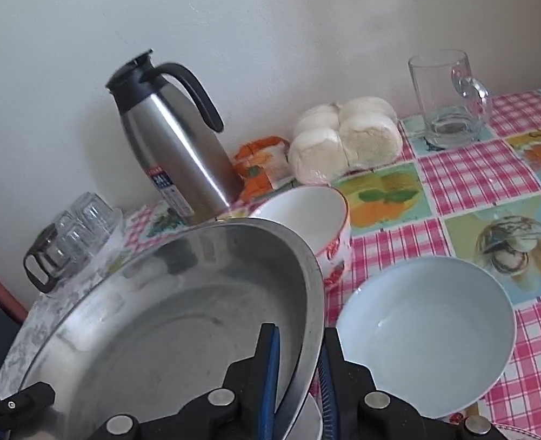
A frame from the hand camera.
the surface at 383,131 vs the surface at 167,51 farther - the surface at 167,51
further back: the surface at 352,224 or the surface at 187,38 - the surface at 187,38
true distance the surface at 187,38 to the surface at 195,122 - 7 in
depth of the surface at 499,101 - 16 in
camera depth of the surface at 357,88 - 20 in
the surface at 195,122 depth estimate - 19 in
distance from the surface at 499,101 to the surface at 383,131 - 9 in
